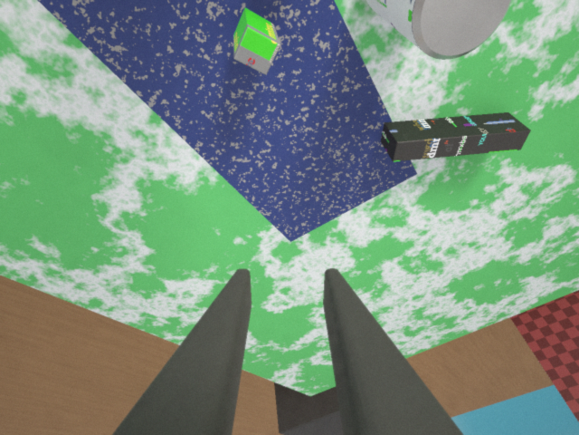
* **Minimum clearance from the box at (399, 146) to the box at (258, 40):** 6 inches
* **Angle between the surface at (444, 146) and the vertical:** 90°
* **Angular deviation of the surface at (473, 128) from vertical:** 0°
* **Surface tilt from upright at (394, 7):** 0°
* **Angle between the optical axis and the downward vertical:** 44°
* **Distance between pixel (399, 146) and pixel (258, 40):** 8 inches
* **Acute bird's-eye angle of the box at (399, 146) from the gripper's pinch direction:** 1°
